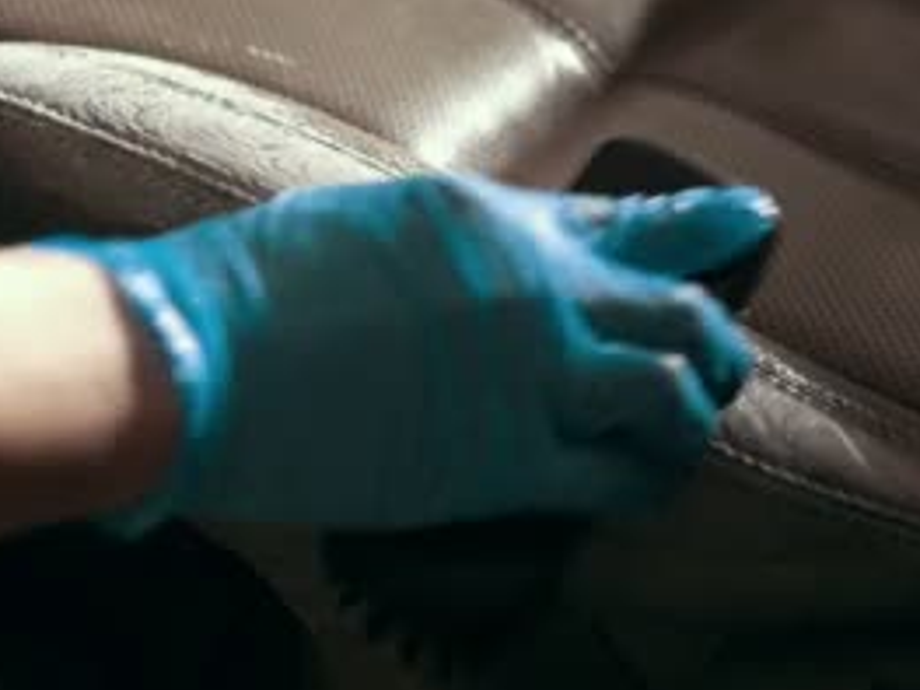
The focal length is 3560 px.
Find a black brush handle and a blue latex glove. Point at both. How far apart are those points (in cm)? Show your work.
Black brush handle: pixel (557, 537), depth ≈ 91.0 cm
Blue latex glove: pixel (442, 352), depth ≈ 87.0 cm
Difference in the image plane ≈ 6.0 cm
Depth difference = 91.0 - 87.0 = 4.0 cm
Straight-line distance = √(difference in the image plane² + depth difference²) = √(6.0² + 4.0²) = 7.2 cm
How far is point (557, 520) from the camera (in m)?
0.908
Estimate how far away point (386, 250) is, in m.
0.875
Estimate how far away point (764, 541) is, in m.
0.917
